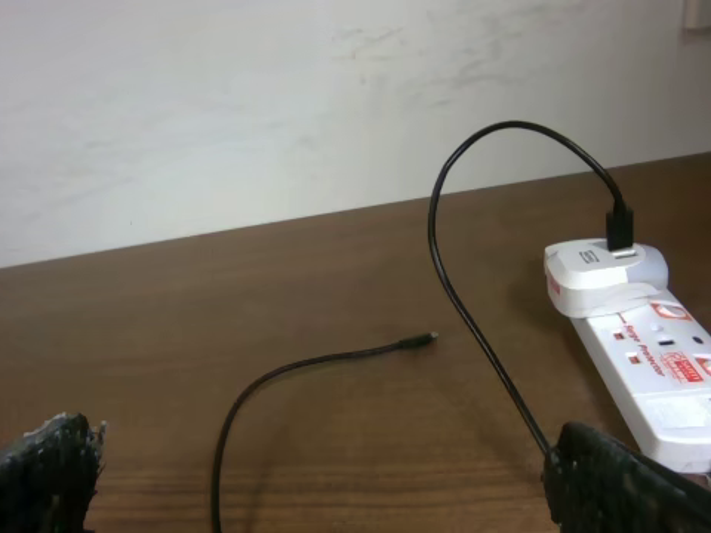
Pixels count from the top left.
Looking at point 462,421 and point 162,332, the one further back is point 162,332.
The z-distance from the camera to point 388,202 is 619 millimetres.
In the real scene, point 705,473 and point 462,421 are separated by 122 millimetres, point to point.
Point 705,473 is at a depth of 248 millimetres.
